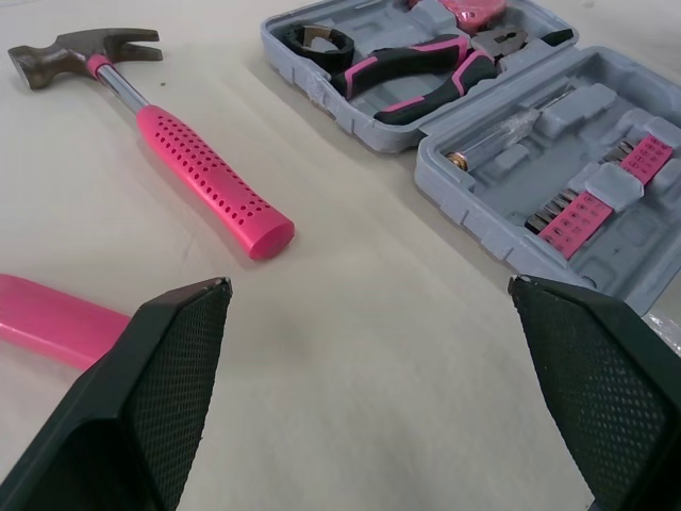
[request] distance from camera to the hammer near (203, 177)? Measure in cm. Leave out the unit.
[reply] 18.5
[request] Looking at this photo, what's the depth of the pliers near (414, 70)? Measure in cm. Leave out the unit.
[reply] 25.4
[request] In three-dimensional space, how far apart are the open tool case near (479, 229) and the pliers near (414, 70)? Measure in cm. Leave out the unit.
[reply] 12.4
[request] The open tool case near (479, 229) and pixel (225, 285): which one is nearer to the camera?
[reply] pixel (225, 285)
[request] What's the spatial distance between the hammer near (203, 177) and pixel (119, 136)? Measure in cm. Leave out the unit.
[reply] 6.3
